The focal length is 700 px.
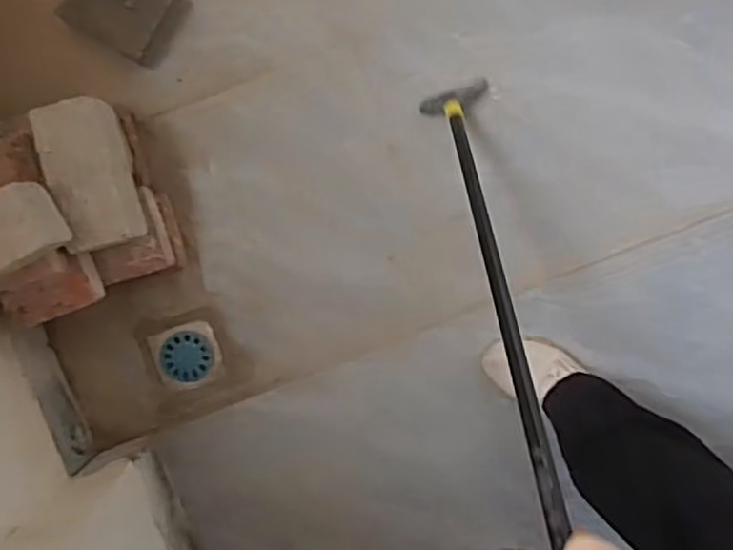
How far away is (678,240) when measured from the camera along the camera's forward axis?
971mm

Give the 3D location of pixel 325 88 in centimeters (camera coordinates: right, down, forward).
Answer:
(-5.8, -26.8, 98.8)

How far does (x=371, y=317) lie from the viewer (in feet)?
3.41

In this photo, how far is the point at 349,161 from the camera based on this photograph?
3.281 feet

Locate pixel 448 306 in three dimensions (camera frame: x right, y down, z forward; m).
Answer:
(0.120, 0.045, 1.018)

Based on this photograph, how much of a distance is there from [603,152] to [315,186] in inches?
16.32

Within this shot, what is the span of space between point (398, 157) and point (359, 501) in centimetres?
52.1

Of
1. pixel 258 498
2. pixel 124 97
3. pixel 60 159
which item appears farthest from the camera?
pixel 258 498

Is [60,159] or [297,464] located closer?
[60,159]

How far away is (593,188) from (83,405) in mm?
793

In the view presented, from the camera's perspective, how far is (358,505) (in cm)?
107.9

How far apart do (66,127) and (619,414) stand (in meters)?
0.76

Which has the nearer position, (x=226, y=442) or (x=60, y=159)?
(x=60, y=159)

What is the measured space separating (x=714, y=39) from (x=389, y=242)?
1.773 ft

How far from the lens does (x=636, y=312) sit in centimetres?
97.0

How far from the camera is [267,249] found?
1024mm

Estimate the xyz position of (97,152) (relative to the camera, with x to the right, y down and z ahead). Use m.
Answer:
(-0.315, -0.144, 0.823)

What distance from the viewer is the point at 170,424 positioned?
103.4 cm

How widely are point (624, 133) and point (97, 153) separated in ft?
2.28

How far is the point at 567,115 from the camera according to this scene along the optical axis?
0.96 meters

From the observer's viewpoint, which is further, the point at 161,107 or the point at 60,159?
the point at 161,107

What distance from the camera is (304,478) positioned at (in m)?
1.07

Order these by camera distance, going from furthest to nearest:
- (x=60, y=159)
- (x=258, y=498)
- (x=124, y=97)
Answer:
(x=258, y=498), (x=124, y=97), (x=60, y=159)
